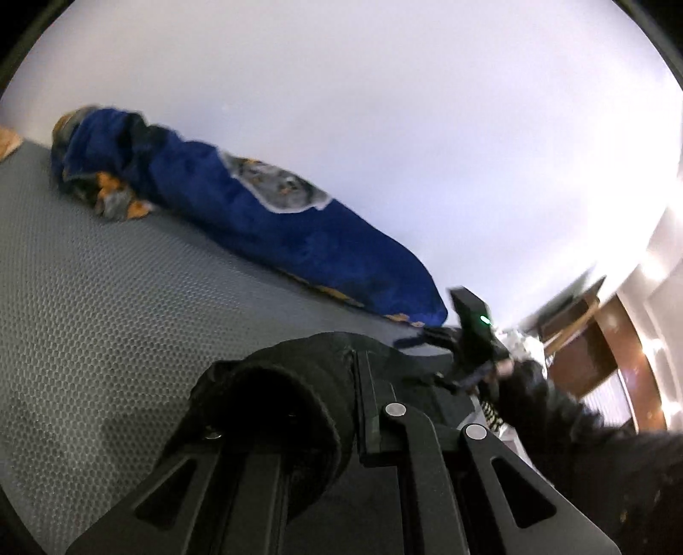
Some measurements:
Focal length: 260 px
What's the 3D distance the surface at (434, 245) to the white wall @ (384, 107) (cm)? about 35.0 centimeters
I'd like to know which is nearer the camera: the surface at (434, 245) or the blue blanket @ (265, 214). the blue blanket @ (265, 214)
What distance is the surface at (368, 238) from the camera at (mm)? about 383 millimeters
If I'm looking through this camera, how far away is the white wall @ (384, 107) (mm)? about 305 millimeters
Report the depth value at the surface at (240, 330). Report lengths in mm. about 256 millimeters
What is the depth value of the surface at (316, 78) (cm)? about 25.5 centimeters
